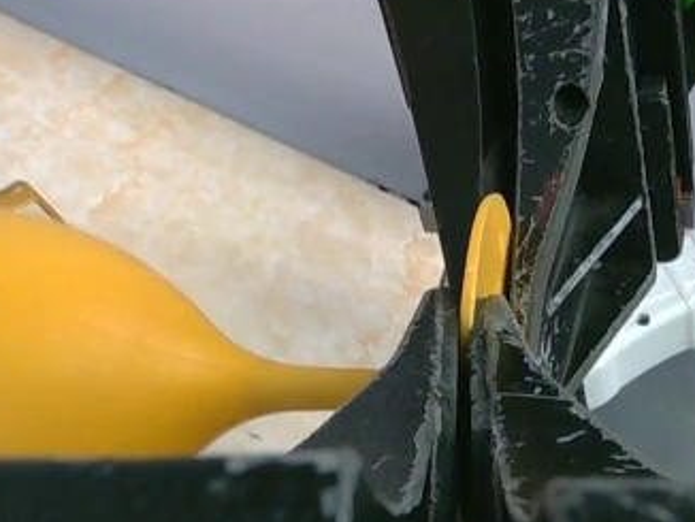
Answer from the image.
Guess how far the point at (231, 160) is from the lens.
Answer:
About 712 mm.
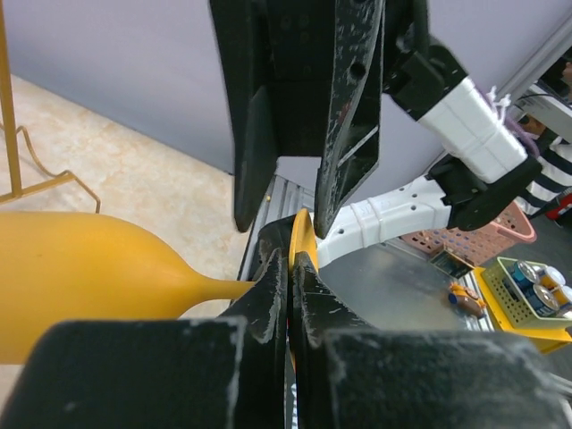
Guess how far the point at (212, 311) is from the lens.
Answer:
About 507 mm.
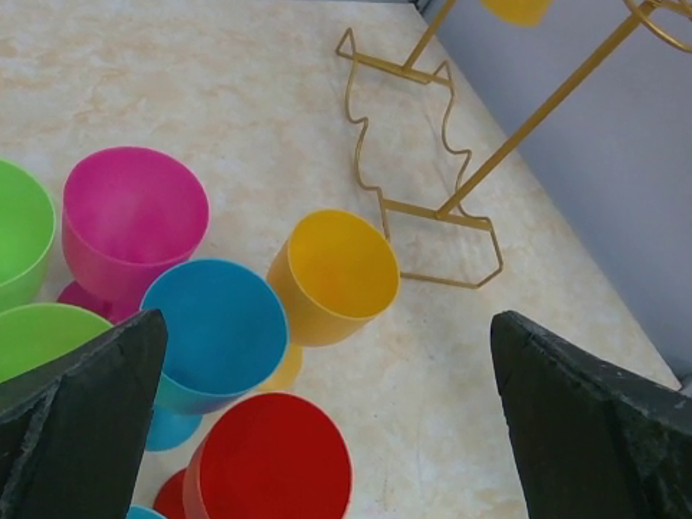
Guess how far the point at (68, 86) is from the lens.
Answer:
About 538 mm.
